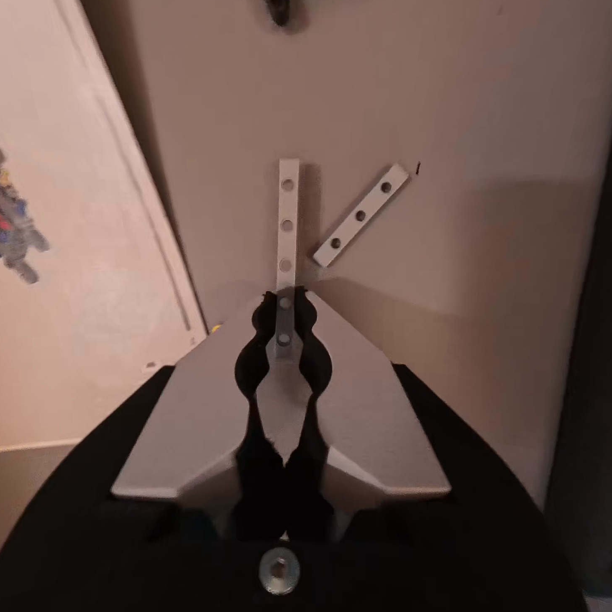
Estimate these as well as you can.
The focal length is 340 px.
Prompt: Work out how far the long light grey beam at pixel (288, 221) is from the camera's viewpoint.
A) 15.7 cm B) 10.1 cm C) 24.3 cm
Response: A

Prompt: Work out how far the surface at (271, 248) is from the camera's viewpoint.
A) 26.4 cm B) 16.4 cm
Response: B

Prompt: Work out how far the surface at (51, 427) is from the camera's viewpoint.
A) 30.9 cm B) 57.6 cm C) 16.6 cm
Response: C

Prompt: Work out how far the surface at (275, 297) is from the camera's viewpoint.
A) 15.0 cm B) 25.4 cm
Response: A

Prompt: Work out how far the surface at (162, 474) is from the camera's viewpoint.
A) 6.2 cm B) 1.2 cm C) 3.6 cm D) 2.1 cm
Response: A

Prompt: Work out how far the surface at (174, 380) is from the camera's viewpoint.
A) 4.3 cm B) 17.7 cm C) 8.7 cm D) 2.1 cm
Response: C

